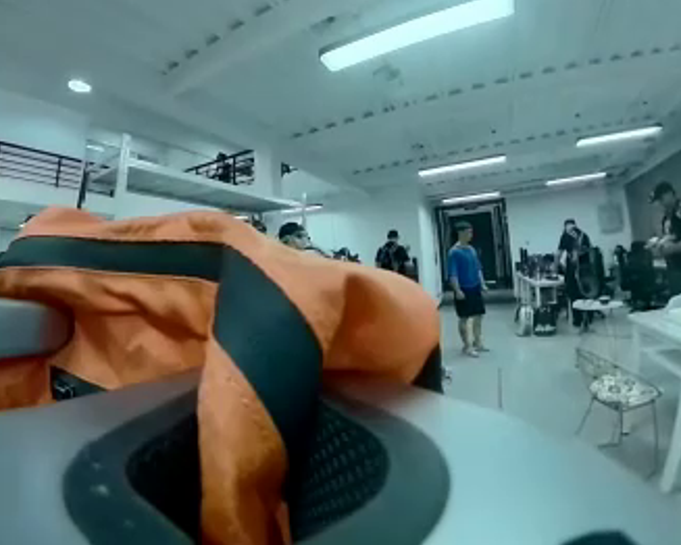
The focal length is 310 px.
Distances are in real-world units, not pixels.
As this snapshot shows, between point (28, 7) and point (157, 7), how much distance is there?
95.5cm

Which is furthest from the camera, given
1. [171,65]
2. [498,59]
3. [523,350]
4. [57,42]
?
[523,350]

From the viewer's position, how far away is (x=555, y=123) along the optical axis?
374.4cm

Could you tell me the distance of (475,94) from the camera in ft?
9.797

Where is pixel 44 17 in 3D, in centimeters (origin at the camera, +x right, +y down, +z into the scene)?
(-195.8, -168.9, 106.8)

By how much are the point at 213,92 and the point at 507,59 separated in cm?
279.6

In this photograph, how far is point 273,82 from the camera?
250.2cm

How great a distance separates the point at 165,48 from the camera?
176.6 cm

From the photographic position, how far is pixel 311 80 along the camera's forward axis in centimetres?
254.4

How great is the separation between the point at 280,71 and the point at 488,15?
5.686ft

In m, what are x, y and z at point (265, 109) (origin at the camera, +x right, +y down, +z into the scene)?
(-0.760, -1.753, 3.002)

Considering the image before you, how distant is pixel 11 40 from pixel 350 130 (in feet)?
11.850

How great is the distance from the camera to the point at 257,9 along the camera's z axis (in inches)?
61.50

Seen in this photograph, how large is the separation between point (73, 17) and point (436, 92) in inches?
130.99

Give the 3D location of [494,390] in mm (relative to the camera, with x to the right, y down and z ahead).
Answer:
(1528, 1175, 3089)

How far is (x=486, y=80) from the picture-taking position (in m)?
2.711

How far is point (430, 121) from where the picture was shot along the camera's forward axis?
358.3 centimetres

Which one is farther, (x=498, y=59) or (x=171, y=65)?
(x=498, y=59)

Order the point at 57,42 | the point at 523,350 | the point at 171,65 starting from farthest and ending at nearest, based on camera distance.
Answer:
the point at 523,350, the point at 171,65, the point at 57,42

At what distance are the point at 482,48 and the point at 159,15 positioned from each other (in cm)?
257.4

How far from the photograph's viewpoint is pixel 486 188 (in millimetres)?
4777

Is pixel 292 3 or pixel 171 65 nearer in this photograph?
pixel 292 3
